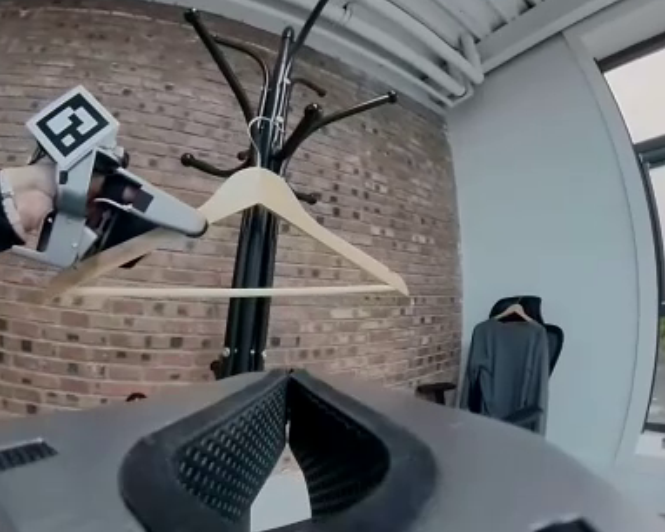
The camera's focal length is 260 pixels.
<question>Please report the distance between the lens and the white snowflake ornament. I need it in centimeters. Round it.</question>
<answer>not in view</answer>
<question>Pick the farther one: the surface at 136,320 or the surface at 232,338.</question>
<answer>the surface at 136,320</answer>
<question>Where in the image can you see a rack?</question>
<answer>253,327</answer>
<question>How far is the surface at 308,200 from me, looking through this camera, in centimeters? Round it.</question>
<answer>48 cm</answer>
